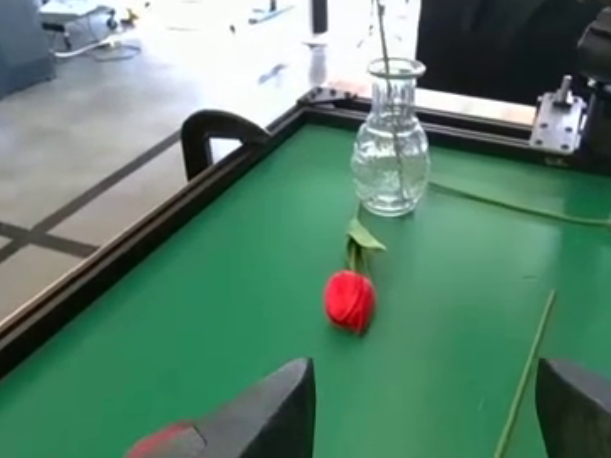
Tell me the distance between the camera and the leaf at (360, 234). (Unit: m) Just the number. 0.460
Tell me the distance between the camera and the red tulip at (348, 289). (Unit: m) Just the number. 0.396
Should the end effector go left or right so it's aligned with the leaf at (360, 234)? left
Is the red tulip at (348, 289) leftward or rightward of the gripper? left
